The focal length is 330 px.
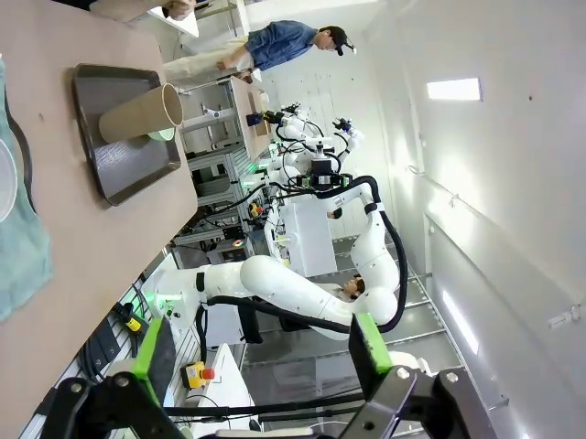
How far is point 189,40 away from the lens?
135.78 inches

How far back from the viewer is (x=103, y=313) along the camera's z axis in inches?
20.05

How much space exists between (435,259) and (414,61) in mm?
2430

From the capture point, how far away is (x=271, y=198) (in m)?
2.692

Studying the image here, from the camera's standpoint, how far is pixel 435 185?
11.731 ft

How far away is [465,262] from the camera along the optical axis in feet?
10.212

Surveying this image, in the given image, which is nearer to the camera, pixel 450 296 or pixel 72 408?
pixel 72 408

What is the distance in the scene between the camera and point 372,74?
458.3 centimetres

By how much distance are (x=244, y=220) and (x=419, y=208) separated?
2.689m

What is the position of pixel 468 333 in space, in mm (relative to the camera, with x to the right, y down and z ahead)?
(1934, 1186, 3136)

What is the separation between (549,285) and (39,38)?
2.674m

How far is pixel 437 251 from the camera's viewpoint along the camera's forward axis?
3.875 meters

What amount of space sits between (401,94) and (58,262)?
4396mm

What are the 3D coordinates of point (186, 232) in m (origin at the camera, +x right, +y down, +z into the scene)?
(-0.841, 0.067, 2.595)

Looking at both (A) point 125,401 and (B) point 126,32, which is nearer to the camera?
(A) point 125,401

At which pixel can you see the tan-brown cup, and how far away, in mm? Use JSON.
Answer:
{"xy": [137, 114], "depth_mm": 543}

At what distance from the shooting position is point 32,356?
0.324 metres
